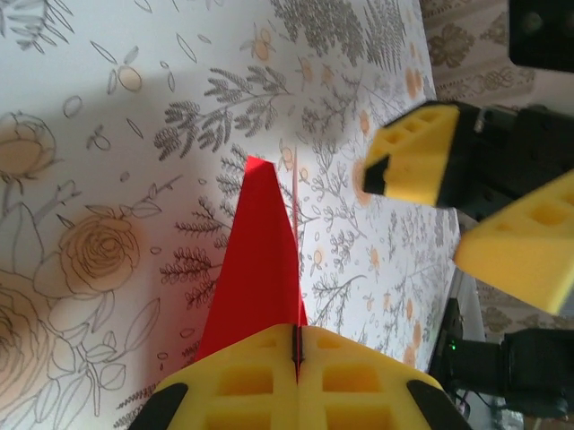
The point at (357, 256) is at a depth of 0.278m.
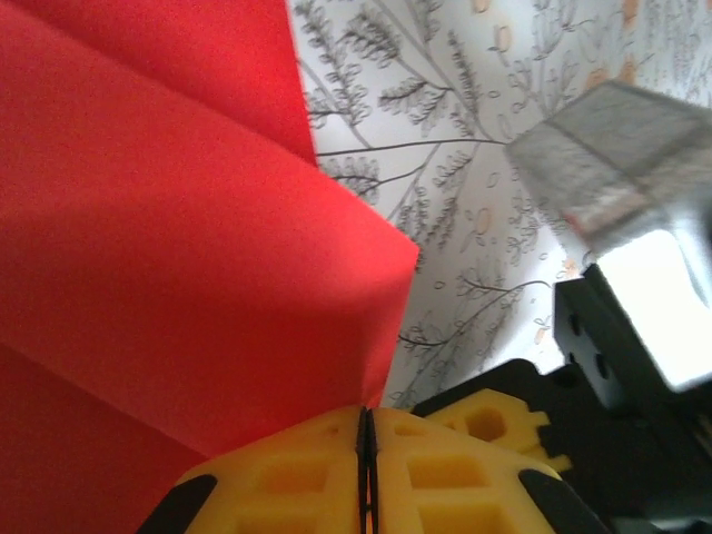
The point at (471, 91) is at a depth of 0.123m.
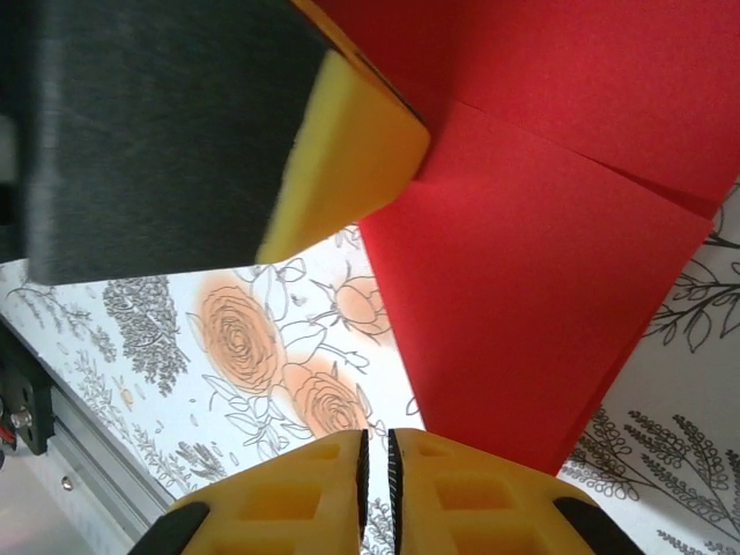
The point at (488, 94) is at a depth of 0.087m.
